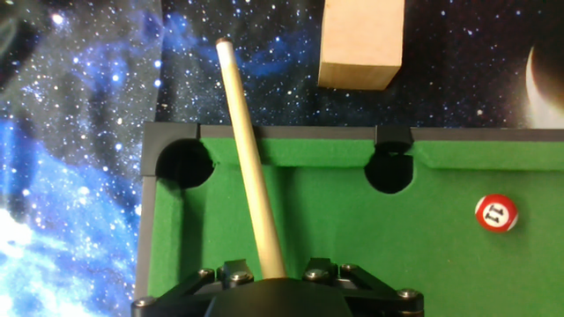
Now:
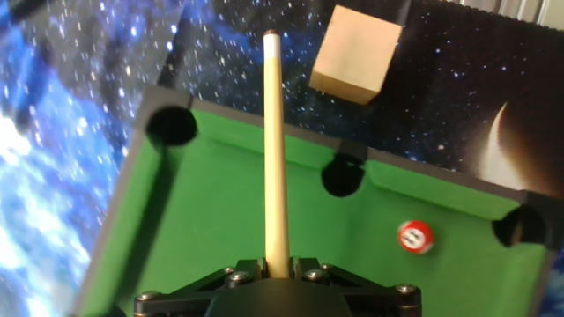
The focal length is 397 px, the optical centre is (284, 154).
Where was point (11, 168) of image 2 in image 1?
[15, 263]
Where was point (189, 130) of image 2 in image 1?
[207, 167]
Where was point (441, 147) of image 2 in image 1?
[479, 112]
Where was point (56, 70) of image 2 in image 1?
[42, 141]
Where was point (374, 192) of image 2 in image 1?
[430, 176]
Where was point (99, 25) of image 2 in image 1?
[77, 80]
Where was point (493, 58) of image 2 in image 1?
[504, 5]
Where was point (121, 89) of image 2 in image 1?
[117, 143]
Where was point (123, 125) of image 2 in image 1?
[130, 182]
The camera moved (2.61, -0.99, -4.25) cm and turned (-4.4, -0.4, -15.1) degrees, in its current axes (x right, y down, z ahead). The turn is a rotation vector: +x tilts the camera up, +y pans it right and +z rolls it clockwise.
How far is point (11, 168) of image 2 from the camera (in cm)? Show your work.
In image 1: (15, 263)
Lens distortion: small
With the camera's turn undone = (15, 263) rotated by (4.4, 0.4, 15.1) degrees = (7, 159)
Parallax in y = 159 − 168 = -9 px, too small to triangulate
Depth ≈ 37.8 cm
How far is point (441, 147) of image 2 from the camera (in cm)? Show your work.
In image 1: (479, 112)
Lens distortion: small
With the camera's turn undone = (479, 112) rotated by (4.4, 0.4, 15.1) degrees = (492, 134)
Parallax in x = 492 − 441 = 51 px
Pixels from centre = 492 − 284 = 208 px
Depth = (focal length × move right − pixels from centre × move ahead) ÷ parallax = (397 × 2.61 − 208 × (-4.25)) ÷ 51 = (1036.17 − (-884)) ÷ 51 = 1920.17 ÷ 51 = 37.7 cm
